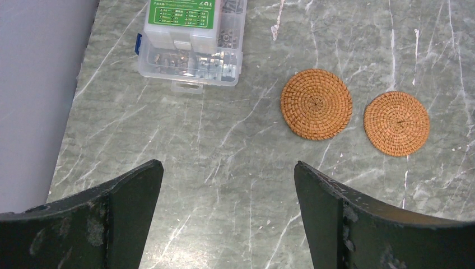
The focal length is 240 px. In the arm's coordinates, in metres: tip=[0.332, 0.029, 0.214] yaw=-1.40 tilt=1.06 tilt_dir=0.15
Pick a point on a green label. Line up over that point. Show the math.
Green label: at (190, 13)
Spot straight below the gripper: (226, 171)
Error right in the image ≈ -0.045 m
Error up in the image ≈ 0.180 m
Image right, in the arm's axes = (cos(yaw), sin(yaw)) = (cos(-1.40), sin(-1.40)) = (0.170, -0.985)
Image up, in the arm's axes = (-sin(yaw), cos(yaw)) = (0.985, 0.170)
Move = error right · image right + error up · image up = -0.045 · (0.170, -0.985) + 0.180 · (0.985, 0.170) = (0.170, 0.075) m
New position = tip + move = (0.332, 0.029) + (0.170, 0.075) = (0.502, 0.104) m
Length of the move = √(0.170² + 0.075²) = 0.186 m
Lined up to begin with (within 0.02 m)? 0.186 ≥ 0.02, so no
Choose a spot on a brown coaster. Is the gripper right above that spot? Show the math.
Brown coaster: at (315, 98)
Spot straight below the gripper: (226, 171)
Error right in the image ≈ 0.131 m
Error up in the image ≈ 0.110 m
Image right, in the arm's axes = (cos(yaw), sin(yaw)) = (cos(-1.40), sin(-1.40)) = (0.170, -0.985)
Image up, in the arm's axes = (-sin(yaw), cos(yaw)) = (0.985, 0.170)
Move = error right · image right + error up · image up = 0.131 · (0.170, -0.985) + 0.110 · (0.985, 0.170) = (0.131, -0.110) m
New position = tip + move = (0.332, 0.029) + (0.131, -0.110) = (0.463, -0.081) m
Length of the move = √(0.131² + (-0.110)²) = 0.171 m
Lined up (within 0.02 m)? 0.171 ≥ 0.02, so no
